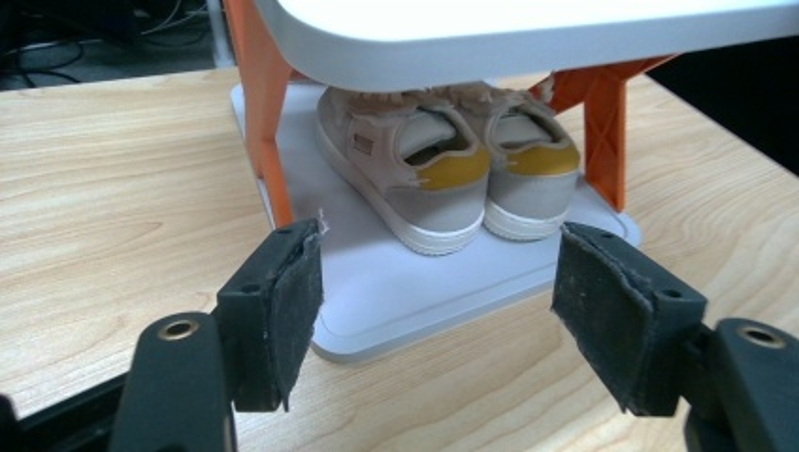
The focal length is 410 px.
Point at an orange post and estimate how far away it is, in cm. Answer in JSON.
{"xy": [592, 87], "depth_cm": 29.3}
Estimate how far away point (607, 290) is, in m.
0.081
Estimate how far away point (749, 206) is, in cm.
34.5
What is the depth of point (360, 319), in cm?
22.4
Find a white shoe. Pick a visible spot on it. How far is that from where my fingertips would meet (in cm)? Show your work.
Where the fingertips would meet: at (434, 253), depth ≈ 11.4 cm
White shoe: at (400, 145), depth ≈ 23.9 cm
Ahead = object depth − fingertip depth = 23.9 − 11.4 = 12.5 cm
Right of the fingertips ≈ -0.9 cm
Down from the fingertips ≈ -5.4 cm
Total distance = √(ahead² + right² + down²) = √(12.5² + (-0.9)² + (-5.4)²) = 13.6 cm
